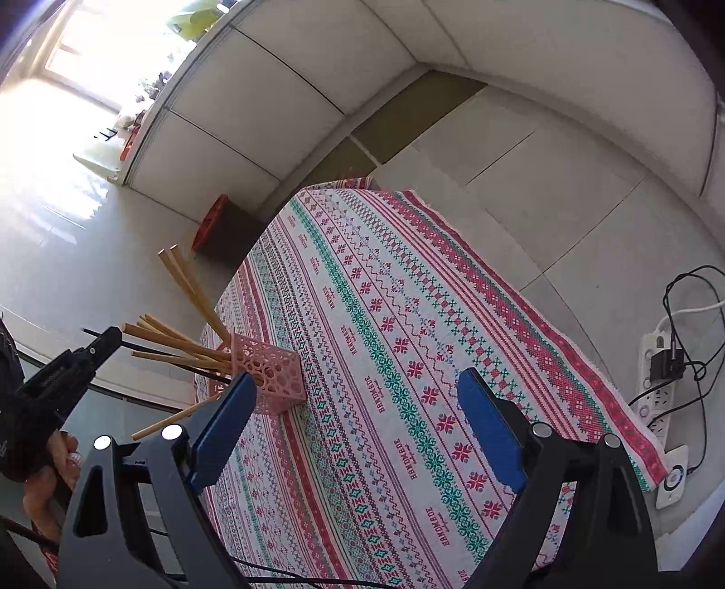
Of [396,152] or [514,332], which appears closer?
[514,332]

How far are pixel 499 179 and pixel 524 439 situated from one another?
2.053 ft

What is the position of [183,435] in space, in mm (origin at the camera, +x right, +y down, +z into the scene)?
(-52, 40, 64)

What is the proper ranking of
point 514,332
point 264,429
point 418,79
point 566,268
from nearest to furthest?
1. point 514,332
2. point 264,429
3. point 566,268
4. point 418,79

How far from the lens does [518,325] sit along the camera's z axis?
0.652 feet

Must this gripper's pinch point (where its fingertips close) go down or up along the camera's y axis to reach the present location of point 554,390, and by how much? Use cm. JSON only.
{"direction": "down", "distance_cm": 2.9}

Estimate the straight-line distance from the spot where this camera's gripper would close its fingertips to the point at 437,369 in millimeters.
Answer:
120

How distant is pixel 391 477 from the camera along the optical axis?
213 mm

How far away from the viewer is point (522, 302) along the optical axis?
221mm

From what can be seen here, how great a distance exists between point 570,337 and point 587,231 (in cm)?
20.1

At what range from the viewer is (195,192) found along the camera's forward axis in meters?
1.018

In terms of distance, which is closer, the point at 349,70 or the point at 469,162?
the point at 469,162

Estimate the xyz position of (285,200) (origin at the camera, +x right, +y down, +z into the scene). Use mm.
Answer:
(-332, -453, 1201)

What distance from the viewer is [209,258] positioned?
1.077 metres

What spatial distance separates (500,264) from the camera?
480 millimetres

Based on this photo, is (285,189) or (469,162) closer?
(469,162)

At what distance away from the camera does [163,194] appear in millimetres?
954

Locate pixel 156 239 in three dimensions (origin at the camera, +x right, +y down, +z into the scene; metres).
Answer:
(-0.795, -0.235, 0.876)

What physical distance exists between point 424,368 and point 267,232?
16.84 inches

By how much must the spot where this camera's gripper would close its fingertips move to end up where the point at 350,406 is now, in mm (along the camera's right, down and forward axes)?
(-9, 74, 143)

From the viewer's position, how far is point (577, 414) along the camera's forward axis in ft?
0.455

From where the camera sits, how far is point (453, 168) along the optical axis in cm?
63.6

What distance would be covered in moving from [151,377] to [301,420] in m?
0.471

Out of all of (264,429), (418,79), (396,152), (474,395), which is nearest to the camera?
(474,395)

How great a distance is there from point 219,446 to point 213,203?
1278mm

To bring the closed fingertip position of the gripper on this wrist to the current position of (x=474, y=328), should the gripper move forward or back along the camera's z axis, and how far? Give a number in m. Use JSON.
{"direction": "forward", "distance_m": 0.086}

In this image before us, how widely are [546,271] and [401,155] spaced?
1.920 ft
